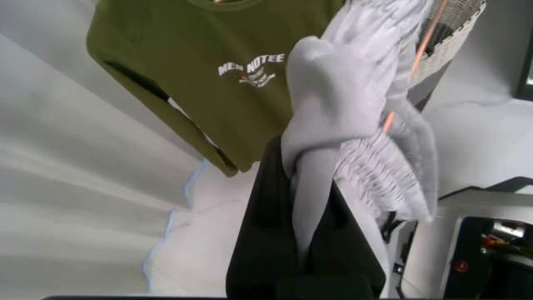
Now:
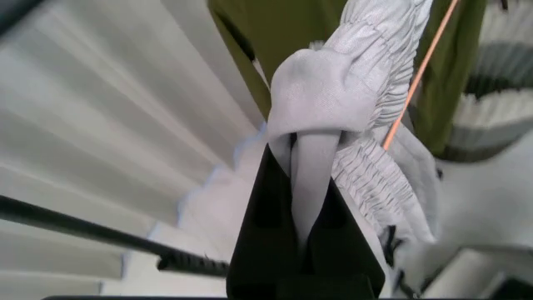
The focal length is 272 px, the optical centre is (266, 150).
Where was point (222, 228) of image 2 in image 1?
[199, 274]
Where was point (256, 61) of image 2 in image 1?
[170, 98]
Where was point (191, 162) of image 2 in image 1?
[142, 219]
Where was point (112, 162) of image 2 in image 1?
[47, 253]
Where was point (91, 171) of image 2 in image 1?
[22, 273]
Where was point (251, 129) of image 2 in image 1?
[195, 162]
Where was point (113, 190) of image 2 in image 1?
[59, 283]
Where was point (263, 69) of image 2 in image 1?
[180, 105]
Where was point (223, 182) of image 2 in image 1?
[184, 226]
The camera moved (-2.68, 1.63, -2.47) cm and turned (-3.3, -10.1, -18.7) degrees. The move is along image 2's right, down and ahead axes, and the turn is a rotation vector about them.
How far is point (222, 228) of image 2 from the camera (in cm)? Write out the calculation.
In image 1: (199, 274)
Lens distortion: small
With the camera's turn undone = (199, 274) rotated by (3.3, 10.1, 18.7) degrees = (217, 233)
Parallax in x = 217 − 222 = -5 px, too small to triangulate
Estimated depth ≈ 130.3 cm
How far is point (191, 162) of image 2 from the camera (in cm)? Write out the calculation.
In image 1: (142, 219)
Lens distortion: small
With the camera's turn undone = (142, 219) rotated by (3.3, 10.1, 18.7) degrees = (185, 166)
Parallax in x = 185 − 191 = -6 px, too small to triangulate
Estimated depth ≈ 132.9 cm
